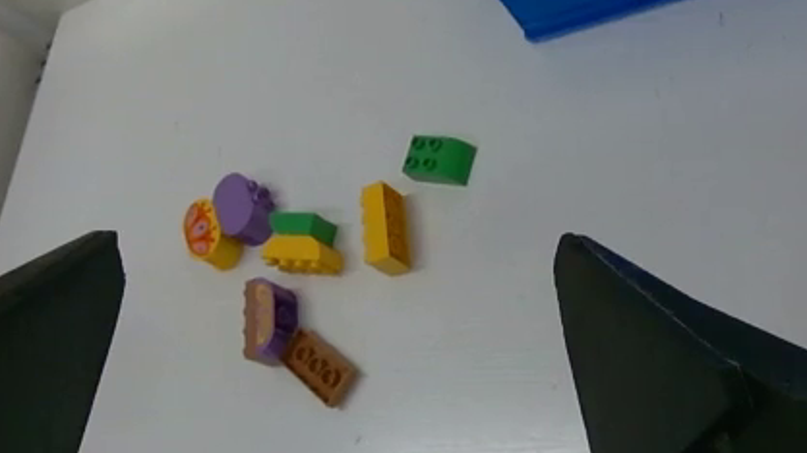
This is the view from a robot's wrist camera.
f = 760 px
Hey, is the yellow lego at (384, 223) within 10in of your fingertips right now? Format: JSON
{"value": false}
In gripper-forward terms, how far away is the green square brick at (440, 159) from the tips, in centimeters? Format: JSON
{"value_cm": 28}
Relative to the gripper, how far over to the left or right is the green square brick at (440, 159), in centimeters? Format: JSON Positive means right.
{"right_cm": 6}
